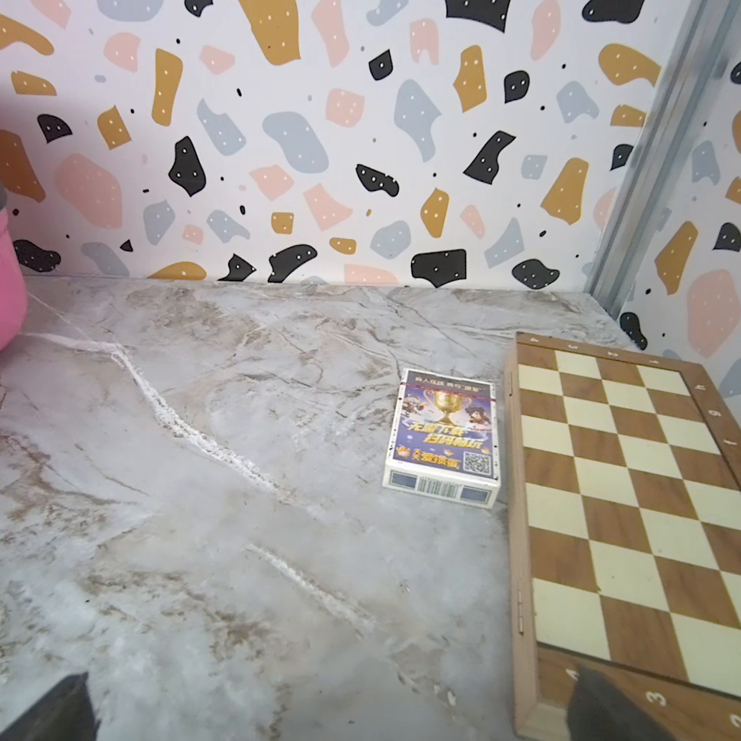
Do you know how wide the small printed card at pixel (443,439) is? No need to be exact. 6 centimetres
